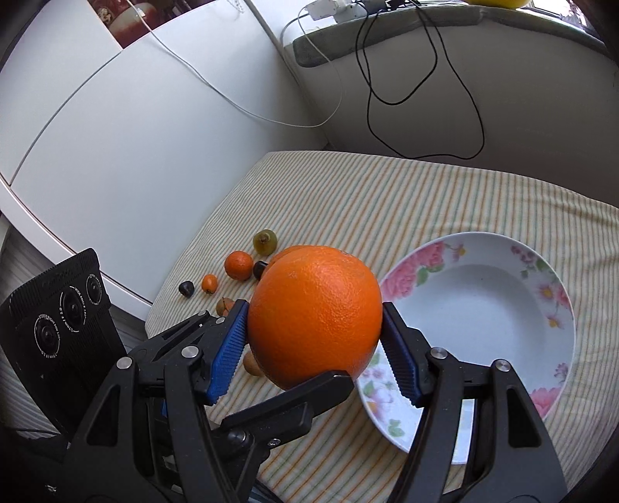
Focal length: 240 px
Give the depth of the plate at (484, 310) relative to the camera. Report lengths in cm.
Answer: 15.2
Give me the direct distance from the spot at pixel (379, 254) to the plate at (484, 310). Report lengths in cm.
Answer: 11.9
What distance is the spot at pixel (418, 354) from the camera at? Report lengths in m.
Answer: 0.073
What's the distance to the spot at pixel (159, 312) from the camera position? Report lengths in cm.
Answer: 35.8
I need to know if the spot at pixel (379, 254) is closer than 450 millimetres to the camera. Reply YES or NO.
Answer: YES.
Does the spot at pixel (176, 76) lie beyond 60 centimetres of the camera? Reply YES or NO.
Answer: NO.
